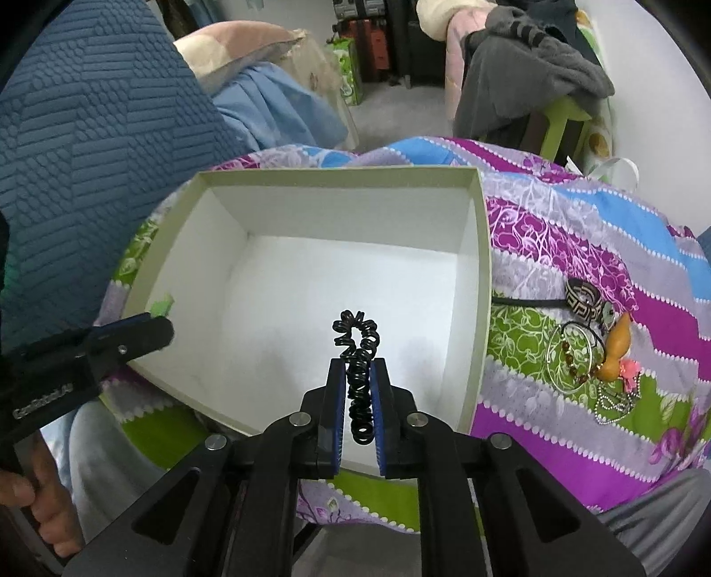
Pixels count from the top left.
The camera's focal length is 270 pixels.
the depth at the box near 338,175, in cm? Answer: around 17.5 cm
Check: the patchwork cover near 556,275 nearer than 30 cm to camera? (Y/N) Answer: Y
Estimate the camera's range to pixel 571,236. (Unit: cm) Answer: around 22.5 cm
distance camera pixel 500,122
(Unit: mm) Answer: around 515 mm
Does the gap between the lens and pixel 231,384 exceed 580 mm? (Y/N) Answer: N
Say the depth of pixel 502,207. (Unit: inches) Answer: around 9.4 in
